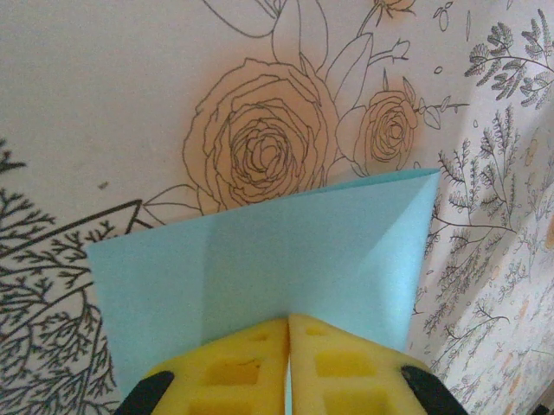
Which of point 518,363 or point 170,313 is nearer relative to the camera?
point 170,313

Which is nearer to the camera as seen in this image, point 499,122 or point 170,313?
point 170,313

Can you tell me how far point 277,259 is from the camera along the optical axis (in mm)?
83

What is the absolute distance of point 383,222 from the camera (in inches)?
4.04

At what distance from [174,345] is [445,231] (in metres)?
0.112

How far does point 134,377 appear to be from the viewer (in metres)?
0.069

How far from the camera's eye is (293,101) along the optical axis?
0.074 meters

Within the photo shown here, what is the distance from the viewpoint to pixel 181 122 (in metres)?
0.061

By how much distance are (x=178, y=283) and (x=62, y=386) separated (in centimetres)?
2.7

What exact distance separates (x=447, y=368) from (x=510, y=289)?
0.072 metres

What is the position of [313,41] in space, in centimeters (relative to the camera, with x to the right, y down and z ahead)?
(0.7, -3.6, 7.3)

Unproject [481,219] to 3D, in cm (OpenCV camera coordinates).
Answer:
(9.4, 0.5, 15.5)

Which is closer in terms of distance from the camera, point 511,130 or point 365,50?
point 365,50

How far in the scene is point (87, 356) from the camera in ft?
0.205

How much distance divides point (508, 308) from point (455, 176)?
0.150 metres

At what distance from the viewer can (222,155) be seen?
0.068 meters

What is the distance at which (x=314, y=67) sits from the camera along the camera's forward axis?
75 mm
